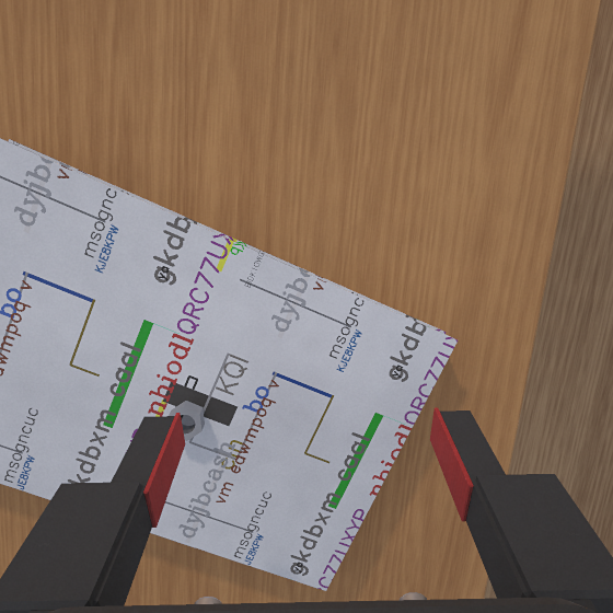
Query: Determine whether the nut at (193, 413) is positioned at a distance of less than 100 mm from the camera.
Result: No.
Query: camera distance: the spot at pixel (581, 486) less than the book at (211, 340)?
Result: No.
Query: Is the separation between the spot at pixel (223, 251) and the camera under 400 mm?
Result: Yes.
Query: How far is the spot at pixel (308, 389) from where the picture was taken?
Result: 177 mm.
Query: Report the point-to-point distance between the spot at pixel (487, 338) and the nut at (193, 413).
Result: 133 mm.
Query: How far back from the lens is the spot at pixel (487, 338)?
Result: 192 mm.
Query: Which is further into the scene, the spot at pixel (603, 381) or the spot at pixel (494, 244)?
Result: The spot at pixel (603, 381).
